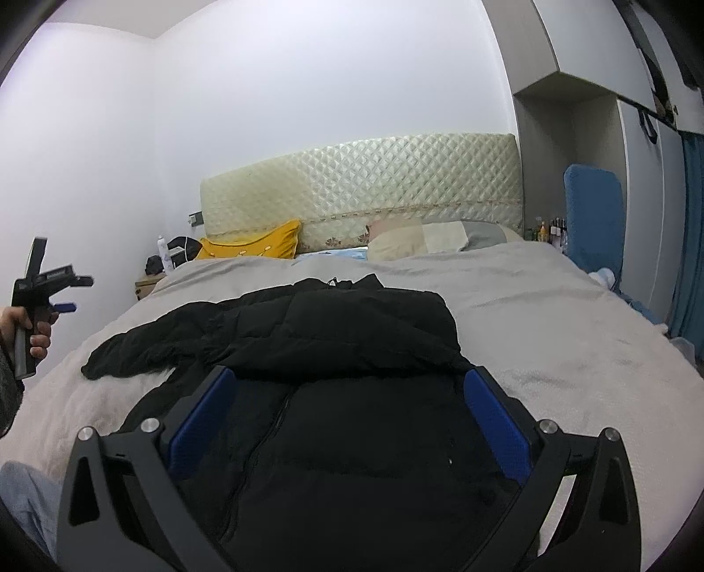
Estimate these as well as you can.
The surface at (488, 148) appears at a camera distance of 1040 millimetres.
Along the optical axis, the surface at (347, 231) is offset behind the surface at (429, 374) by 972 millimetres.
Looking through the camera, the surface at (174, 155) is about 1403 millimetres away.
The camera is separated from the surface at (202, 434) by 77 millimetres.
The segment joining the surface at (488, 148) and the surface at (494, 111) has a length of 263 millimetres.
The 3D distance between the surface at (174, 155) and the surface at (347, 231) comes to 1354 millimetres.
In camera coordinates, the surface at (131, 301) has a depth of 1309 millimetres.
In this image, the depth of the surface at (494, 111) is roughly 1024 millimetres.
